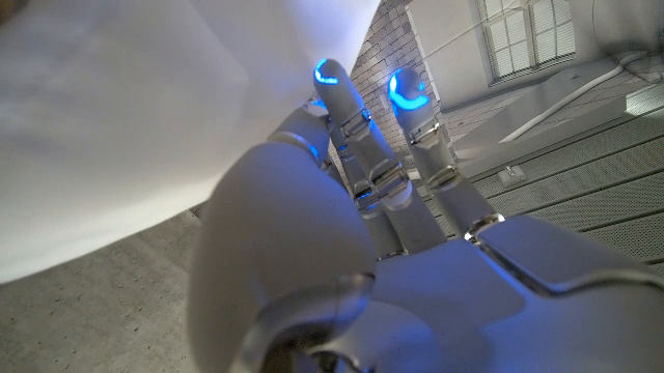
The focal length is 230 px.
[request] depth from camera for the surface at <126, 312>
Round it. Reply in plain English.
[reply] Approximately 72 cm.
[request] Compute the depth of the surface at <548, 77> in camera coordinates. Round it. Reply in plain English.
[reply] The surface at <548, 77> sits about 57 cm away.
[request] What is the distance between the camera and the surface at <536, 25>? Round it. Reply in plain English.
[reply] That's 53 cm.
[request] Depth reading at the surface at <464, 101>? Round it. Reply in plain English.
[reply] Around 62 cm.
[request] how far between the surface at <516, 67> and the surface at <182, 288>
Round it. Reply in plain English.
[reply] Looks like 122 cm.
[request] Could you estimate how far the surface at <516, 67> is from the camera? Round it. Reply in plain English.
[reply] I'd say 57 cm.
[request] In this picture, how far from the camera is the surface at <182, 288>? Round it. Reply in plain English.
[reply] 86 cm from the camera.
